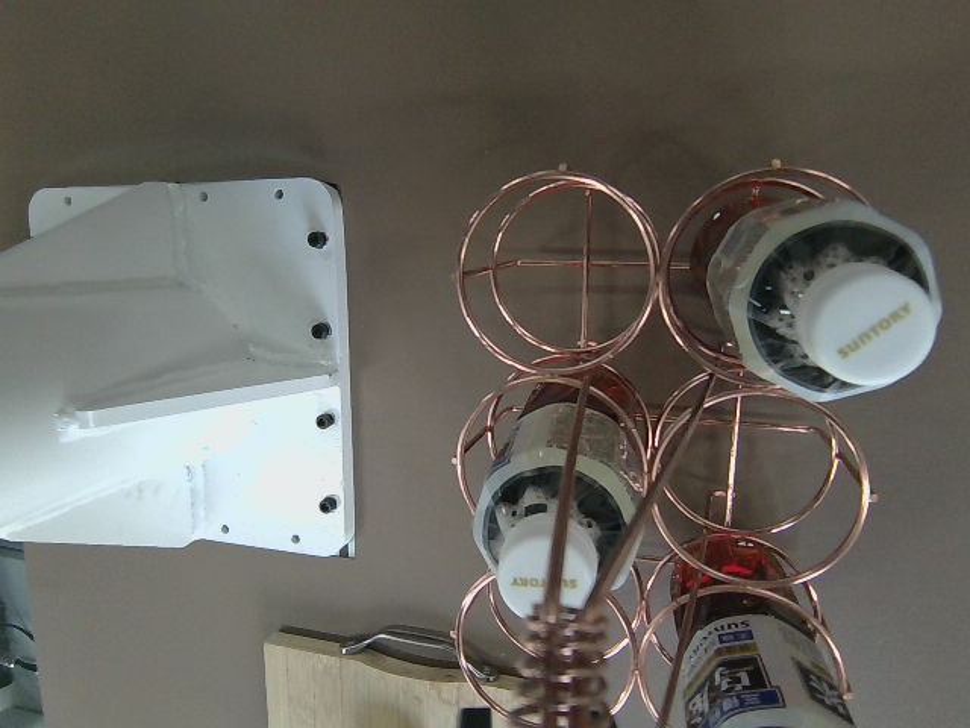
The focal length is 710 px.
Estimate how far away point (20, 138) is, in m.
0.536
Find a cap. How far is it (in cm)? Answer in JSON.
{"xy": [867, 317], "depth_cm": 20.4}
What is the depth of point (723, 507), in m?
0.420
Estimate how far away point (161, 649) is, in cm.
57.7
